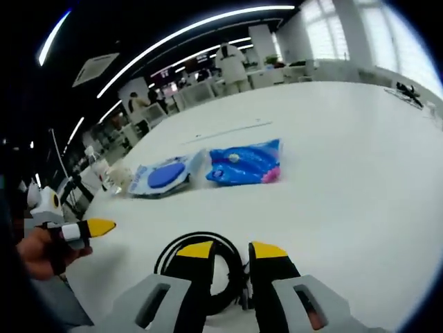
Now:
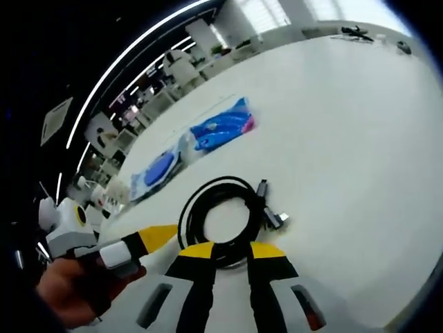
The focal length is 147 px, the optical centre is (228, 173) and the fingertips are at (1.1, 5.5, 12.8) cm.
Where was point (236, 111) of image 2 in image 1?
[265, 151]
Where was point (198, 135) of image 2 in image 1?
[216, 160]
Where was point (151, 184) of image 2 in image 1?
[153, 188]
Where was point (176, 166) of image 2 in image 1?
[181, 184]
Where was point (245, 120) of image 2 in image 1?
[270, 167]
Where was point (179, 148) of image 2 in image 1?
[190, 168]
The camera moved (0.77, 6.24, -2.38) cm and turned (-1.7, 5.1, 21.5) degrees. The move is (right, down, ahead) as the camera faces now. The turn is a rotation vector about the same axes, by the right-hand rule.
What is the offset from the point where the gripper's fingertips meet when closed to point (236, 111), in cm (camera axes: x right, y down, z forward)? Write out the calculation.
In image 1: (265, 151)
Lens distortion: too large to triangulate
Depth ~ 27.3 cm
Right of the camera ~ 1.5 cm
Down from the camera ~ -12.3 cm
From the fingertips = (right, down, depth) - fingertips = (1.5, -12.3, 27.3) - (1.1, 5.5, 12.8) = (0.4, -17.8, 14.5) cm
Between the fingers? no
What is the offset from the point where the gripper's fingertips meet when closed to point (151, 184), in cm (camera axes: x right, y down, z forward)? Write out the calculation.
In image 1: (153, 188)
Lens distortion: too large to triangulate
Depth ~ 31.2 cm
Right of the camera ~ -18.1 cm
Down from the camera ~ 2.7 cm
From the fingertips = (right, down, depth) - fingertips = (-18.1, 2.7, 31.2) - (1.1, 5.5, 12.8) = (-19.2, -2.8, 18.4) cm
Between the fingers? no
